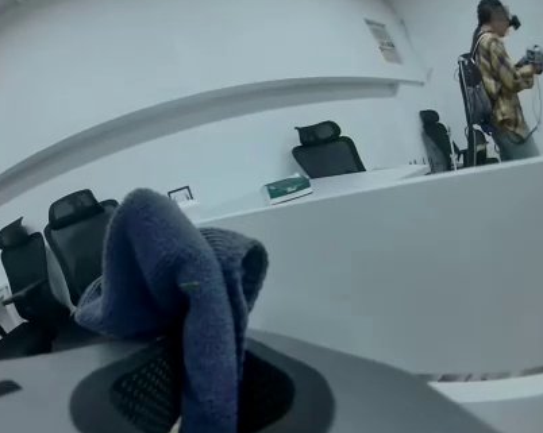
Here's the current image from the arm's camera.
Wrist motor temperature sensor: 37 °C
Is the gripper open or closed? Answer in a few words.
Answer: Can't tell, its jaws aren't clearly visible.
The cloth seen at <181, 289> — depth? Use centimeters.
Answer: 5.4 cm from the camera.
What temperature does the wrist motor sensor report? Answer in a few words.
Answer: 37 °C
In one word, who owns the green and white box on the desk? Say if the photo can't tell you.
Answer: Unknown
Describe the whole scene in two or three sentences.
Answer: A blue-grey cloth hangs in the foreground of a tilted view of a white-walled room. Behind it are several black office chairs and white desks, with a green and white box on one of them. At the upper right, a person in a checked shirt stands holding a device.
